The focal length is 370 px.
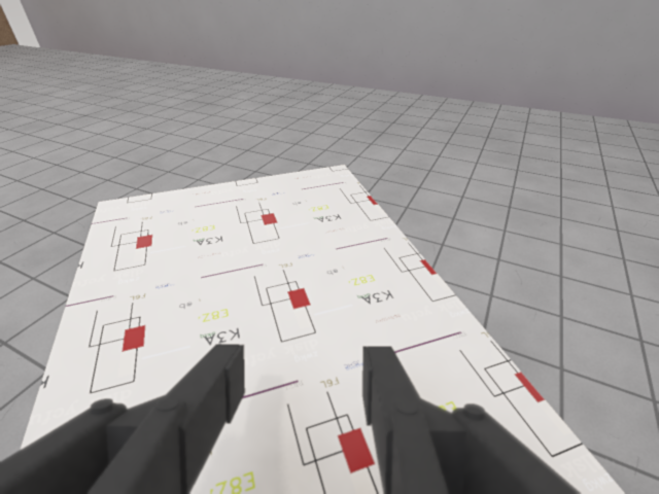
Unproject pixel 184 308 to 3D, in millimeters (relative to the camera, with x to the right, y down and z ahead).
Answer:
(-80, 34, 203)

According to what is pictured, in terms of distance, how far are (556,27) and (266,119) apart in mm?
395

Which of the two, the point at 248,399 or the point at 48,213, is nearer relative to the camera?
the point at 248,399

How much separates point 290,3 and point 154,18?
0.327m

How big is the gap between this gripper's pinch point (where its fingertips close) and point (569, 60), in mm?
568

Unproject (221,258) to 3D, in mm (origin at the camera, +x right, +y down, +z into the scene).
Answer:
(-69, 8, 236)

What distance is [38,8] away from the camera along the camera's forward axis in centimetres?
87.9

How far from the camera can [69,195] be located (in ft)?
0.996

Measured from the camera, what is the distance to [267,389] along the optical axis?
16.4 cm

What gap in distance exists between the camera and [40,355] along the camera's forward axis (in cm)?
17.9

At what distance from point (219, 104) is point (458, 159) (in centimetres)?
32.8

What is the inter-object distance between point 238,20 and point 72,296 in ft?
2.087

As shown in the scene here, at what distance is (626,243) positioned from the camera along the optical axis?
0.248 metres

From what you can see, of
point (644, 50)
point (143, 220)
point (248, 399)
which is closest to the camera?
point (248, 399)

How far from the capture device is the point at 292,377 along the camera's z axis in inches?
6.63

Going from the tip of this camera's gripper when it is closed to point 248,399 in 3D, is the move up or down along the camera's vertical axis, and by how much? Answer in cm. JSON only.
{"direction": "down", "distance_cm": 2.3}

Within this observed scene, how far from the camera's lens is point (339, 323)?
0.634 feet

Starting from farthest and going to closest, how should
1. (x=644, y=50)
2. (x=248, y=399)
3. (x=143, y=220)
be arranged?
(x=644, y=50)
(x=143, y=220)
(x=248, y=399)

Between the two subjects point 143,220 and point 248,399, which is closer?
point 248,399

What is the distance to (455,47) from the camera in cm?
53.9

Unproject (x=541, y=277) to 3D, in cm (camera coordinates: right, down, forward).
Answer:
(12.8, 1.8, 22.2)

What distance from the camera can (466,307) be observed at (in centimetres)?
20.3

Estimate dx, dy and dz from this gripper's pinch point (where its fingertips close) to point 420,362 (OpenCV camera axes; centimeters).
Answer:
(5.2, 1.2, 4.5)

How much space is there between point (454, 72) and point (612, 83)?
0.203 metres

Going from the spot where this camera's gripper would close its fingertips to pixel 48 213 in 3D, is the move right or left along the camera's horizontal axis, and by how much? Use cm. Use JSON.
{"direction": "left", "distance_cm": 20.6}

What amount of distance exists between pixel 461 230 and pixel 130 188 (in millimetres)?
271
